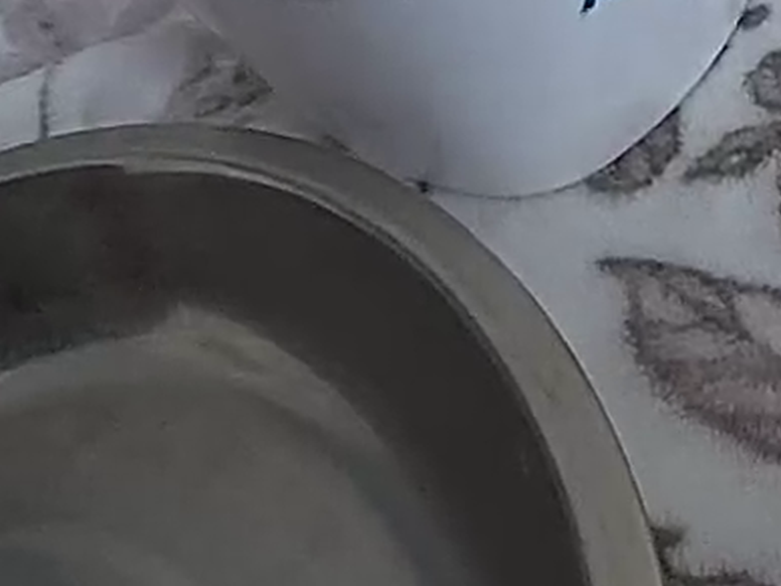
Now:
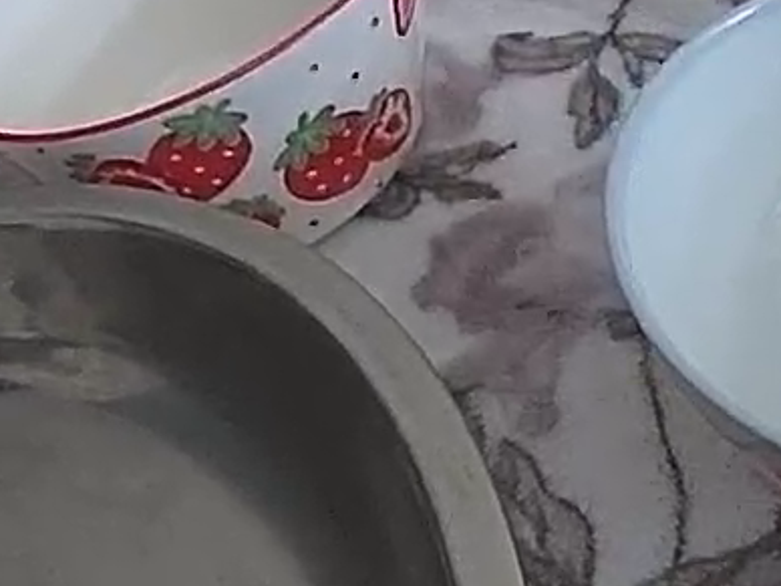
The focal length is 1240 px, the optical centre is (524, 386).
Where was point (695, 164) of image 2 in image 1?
out of view
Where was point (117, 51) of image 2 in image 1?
out of view
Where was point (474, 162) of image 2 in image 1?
out of view
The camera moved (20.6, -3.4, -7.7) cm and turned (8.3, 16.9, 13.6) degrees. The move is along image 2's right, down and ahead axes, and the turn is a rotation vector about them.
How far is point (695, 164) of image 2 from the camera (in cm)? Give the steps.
Match in image 1: out of view, so can't triangulate
Estimated depth ≈ 20.0 cm
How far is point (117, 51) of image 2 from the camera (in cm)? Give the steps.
Match in image 1: out of view, so can't triangulate
Estimated depth ≈ 30.0 cm
